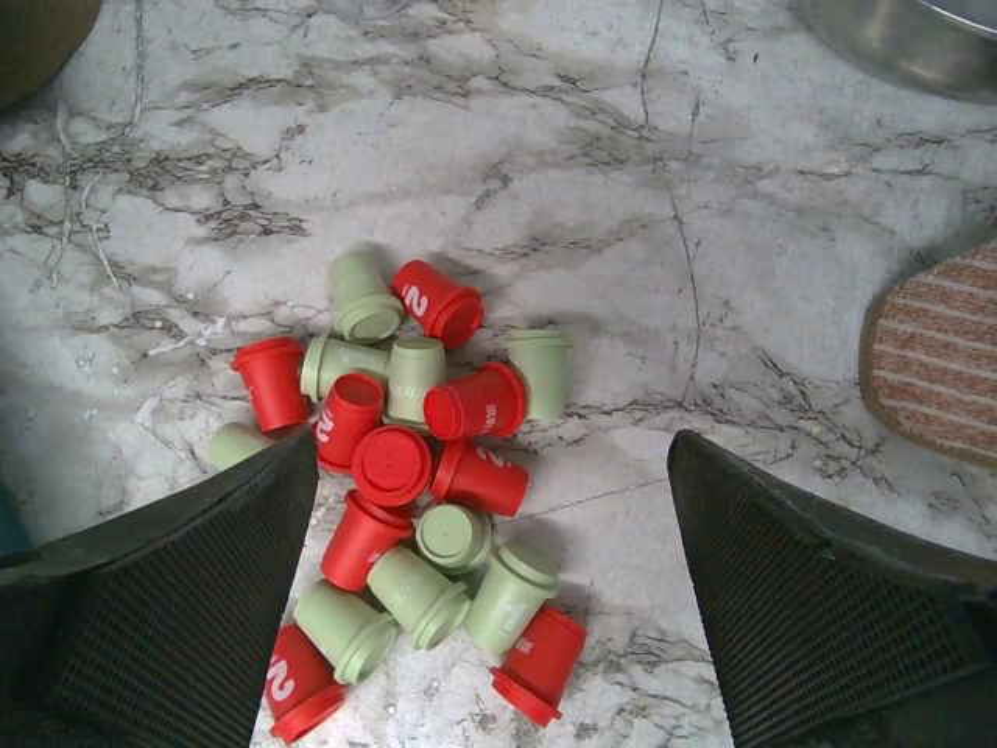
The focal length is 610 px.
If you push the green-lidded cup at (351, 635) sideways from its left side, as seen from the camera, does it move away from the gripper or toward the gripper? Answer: toward the gripper
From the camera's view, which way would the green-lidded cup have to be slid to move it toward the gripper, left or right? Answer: right
